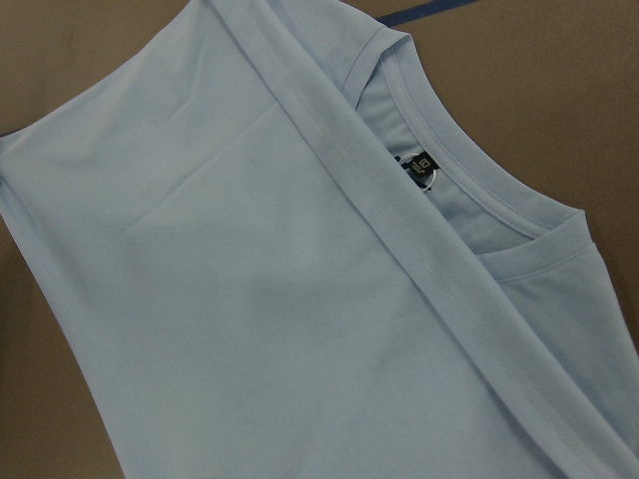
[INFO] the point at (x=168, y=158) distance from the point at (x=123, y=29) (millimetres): 152
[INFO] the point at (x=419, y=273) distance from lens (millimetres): 284
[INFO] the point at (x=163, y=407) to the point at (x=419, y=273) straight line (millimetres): 216
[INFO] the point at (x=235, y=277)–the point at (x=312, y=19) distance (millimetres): 202
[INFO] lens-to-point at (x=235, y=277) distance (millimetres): 338
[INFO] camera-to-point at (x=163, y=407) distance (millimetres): 346
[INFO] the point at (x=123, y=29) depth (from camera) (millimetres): 434
